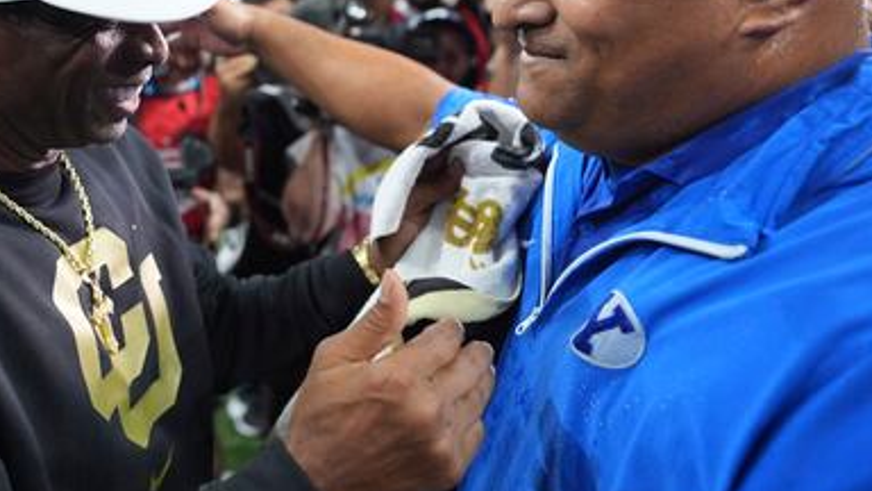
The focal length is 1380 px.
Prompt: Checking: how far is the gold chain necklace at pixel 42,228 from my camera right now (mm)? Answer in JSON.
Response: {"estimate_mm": 1059}

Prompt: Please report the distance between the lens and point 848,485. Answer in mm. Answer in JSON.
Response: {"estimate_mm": 726}

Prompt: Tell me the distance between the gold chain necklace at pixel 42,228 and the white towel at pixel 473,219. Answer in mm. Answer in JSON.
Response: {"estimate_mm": 337}

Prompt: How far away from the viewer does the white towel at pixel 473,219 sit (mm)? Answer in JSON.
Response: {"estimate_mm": 1096}

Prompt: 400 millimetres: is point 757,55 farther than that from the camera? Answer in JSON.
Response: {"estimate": true}

